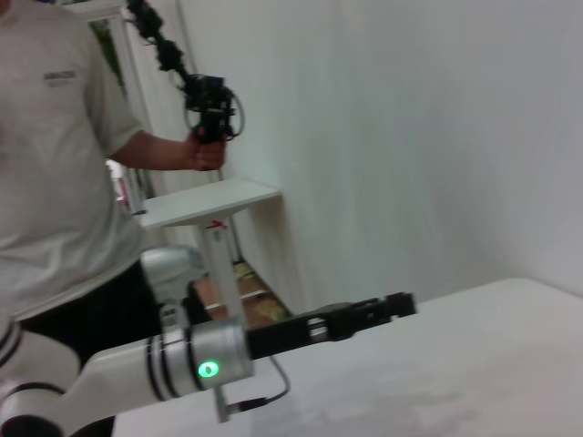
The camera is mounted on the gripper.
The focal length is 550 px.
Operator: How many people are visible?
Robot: Just one.
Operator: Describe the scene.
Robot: A white and silver robot arm extends over a white surface in a room with white walls or curtains. Behind it, a person in a light T-shirt and dark bottoms holds up a black mechanical device with a cable.
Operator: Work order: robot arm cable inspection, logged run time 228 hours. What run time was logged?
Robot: The logged run time was 228 hours.
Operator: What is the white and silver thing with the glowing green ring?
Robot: It is a robot arm with a black tool on its end.
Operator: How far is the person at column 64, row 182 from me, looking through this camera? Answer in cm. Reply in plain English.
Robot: It's 98.6 centimetres away.
